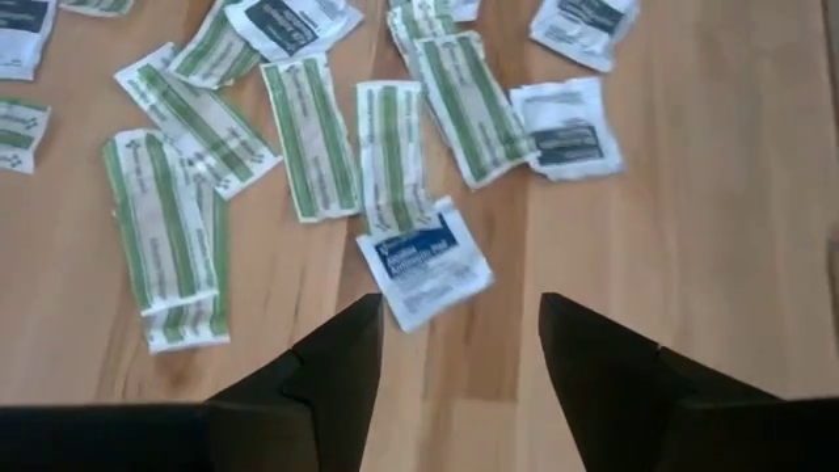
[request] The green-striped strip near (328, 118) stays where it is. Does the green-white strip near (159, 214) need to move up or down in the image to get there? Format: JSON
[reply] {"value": "up"}
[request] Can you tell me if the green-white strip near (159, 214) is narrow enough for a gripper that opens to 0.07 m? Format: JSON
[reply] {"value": true}
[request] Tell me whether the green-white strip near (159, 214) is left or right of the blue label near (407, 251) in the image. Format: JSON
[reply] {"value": "left"}
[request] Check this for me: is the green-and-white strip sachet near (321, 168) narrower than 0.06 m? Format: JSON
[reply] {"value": true}
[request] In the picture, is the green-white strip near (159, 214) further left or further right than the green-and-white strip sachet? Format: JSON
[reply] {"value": "left"}
